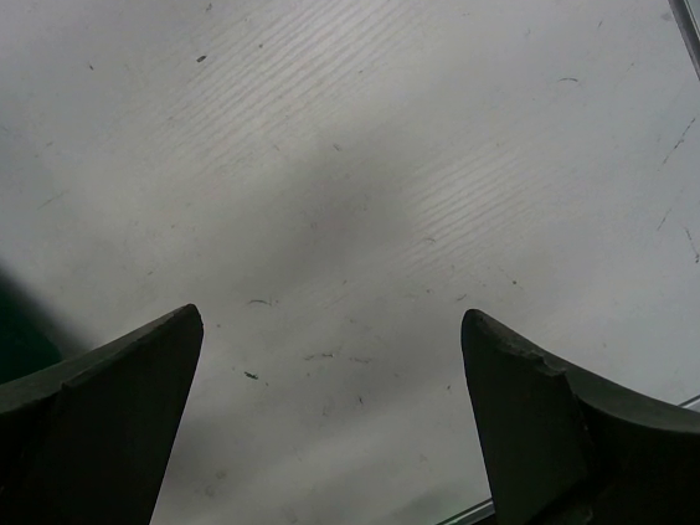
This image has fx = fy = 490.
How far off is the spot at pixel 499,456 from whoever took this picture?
0.113 metres
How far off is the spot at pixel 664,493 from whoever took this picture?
0.055 metres
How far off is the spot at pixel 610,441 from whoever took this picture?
0.066 metres
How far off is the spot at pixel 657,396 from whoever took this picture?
0.280 metres
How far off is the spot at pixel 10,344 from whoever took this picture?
0.227 metres
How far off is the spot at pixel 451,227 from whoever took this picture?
0.248 metres
